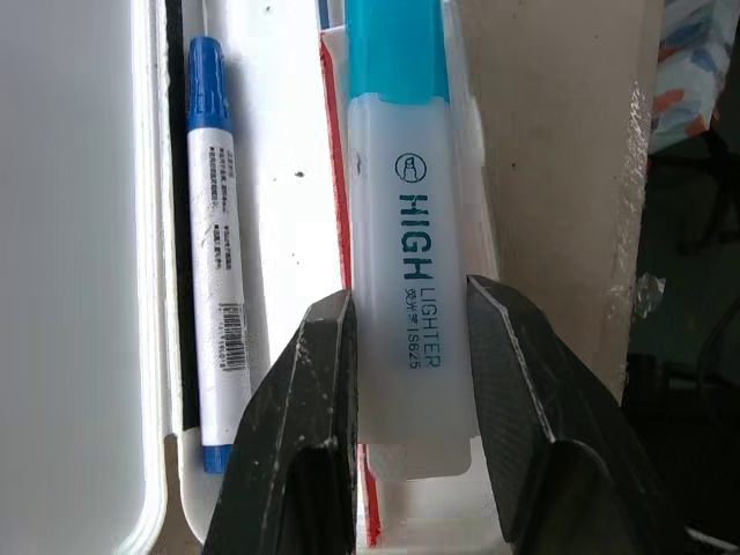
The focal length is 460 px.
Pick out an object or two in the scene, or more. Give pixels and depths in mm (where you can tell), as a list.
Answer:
- blue cap [398,52]: 112 mm
- red marker [335,174]
- thin blue pen [215,266]: 137 mm

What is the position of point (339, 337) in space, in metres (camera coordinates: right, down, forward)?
(-0.005, 0.010, 0.079)

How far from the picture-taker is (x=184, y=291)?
134mm

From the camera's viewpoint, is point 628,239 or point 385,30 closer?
point 385,30

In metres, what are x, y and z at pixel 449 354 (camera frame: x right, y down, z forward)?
(0.016, 0.016, 0.097)

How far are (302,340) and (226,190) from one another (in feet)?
0.269

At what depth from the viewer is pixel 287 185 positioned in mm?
154

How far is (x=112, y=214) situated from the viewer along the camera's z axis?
0.129 meters

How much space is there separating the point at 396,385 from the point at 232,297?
0.211 feet

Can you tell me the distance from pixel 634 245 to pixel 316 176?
0.578ft

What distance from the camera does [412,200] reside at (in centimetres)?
10.3

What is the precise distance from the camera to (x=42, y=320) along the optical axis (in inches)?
4.58

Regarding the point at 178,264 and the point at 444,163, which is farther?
the point at 178,264

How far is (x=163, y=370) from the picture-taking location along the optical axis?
127 mm

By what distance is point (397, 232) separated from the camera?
0.101m

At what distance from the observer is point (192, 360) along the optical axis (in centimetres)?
13.3

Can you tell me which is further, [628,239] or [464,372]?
[628,239]
